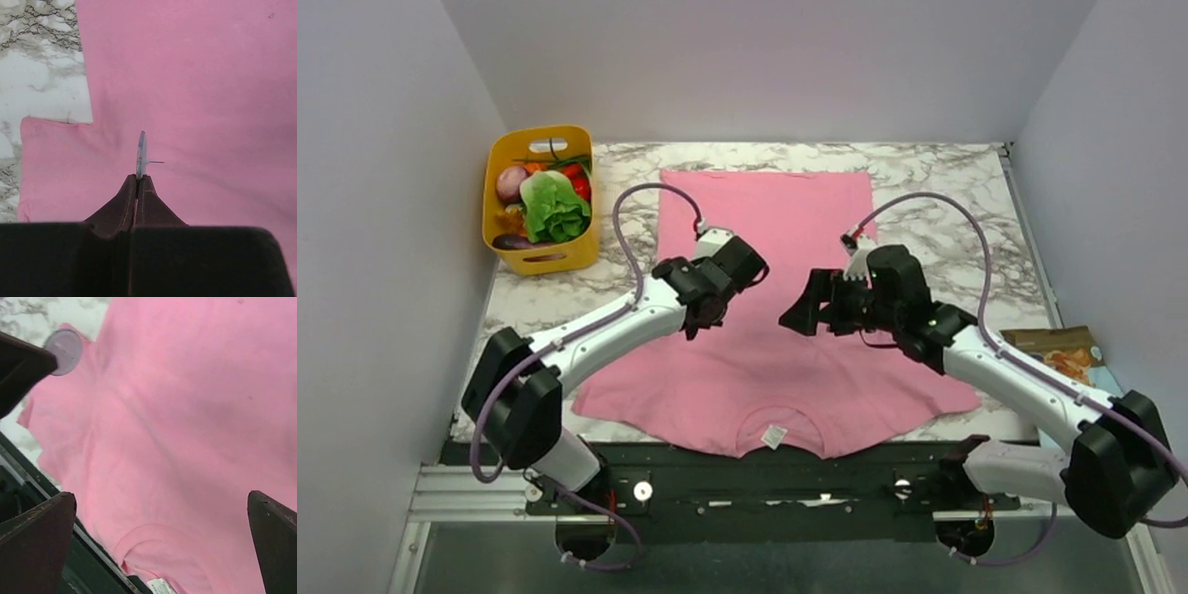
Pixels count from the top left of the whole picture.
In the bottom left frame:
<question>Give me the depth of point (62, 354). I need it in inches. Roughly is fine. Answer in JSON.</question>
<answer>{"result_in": 11}</answer>
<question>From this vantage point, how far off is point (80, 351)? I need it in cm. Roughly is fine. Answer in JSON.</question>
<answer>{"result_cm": 29}</answer>
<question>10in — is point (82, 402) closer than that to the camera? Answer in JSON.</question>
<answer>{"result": false}</answer>
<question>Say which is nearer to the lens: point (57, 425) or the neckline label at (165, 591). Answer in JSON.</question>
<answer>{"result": "neckline label at (165, 591)"}</answer>
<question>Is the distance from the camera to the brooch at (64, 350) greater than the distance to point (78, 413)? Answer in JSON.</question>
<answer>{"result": false}</answer>
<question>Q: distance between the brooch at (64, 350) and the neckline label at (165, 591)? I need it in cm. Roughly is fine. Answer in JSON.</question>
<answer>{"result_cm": 25}</answer>
